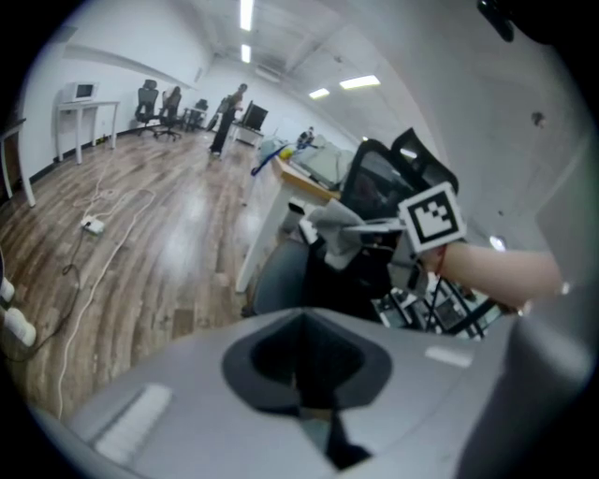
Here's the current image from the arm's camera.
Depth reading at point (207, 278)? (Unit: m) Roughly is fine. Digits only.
0.75
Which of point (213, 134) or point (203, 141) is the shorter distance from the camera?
point (203, 141)
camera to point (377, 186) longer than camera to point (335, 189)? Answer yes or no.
No
